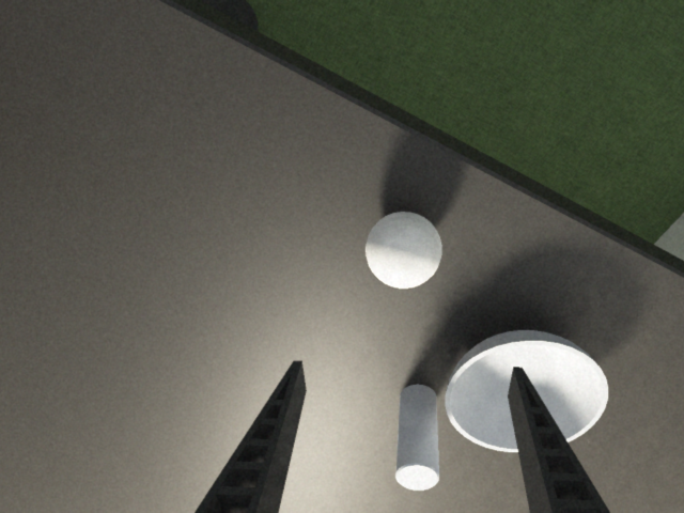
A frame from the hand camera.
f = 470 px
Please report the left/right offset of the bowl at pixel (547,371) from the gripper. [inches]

It comes to 3.6 in to the right.

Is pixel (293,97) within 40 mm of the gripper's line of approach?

no

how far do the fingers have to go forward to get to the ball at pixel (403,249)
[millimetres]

84 mm along the approach axis.

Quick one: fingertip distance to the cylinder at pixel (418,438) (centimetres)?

15.0 cm, roughly.

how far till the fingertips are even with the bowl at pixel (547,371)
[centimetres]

Looks like 11.4 cm.

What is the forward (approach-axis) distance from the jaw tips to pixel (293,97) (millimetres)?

About 123 mm, forward only.

